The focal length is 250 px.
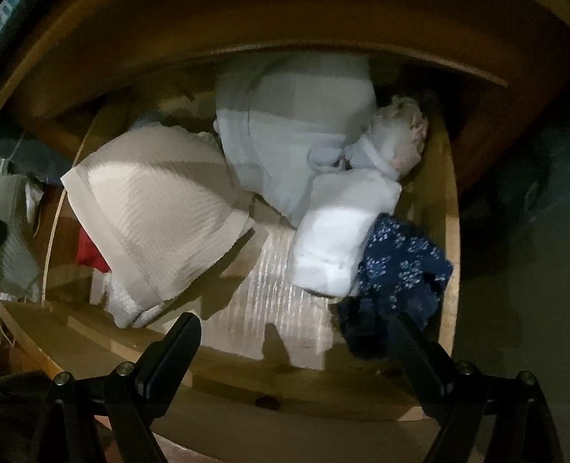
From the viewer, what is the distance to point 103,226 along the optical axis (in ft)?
0.461

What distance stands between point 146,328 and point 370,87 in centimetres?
30.9

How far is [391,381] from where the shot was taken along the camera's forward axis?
156mm

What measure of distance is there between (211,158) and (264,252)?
9.2cm

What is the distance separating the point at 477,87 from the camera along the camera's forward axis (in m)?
0.105

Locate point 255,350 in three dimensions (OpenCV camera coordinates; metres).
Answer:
(-0.026, 0.101, 0.200)

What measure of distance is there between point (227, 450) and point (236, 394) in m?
0.056

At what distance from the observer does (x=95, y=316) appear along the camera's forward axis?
0.661ft

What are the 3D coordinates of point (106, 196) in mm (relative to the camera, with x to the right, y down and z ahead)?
(-124, -26, 143)

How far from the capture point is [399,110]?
0.543 feet

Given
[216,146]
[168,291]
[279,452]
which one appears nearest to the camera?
[279,452]

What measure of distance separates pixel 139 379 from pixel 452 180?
0.644 feet

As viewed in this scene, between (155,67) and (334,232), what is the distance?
0.511 ft

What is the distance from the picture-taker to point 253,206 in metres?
0.235

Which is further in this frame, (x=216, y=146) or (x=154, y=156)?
(x=216, y=146)

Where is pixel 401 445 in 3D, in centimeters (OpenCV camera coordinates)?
(5.4, 10.1, 7.8)

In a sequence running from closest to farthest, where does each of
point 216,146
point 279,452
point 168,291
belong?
point 279,452 < point 168,291 < point 216,146

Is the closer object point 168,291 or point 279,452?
point 279,452

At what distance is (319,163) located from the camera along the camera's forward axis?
0.679 feet

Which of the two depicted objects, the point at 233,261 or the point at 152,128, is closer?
the point at 152,128

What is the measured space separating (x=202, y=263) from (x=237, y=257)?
2.29 inches

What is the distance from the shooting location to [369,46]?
9.2cm

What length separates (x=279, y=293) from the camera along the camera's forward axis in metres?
0.210
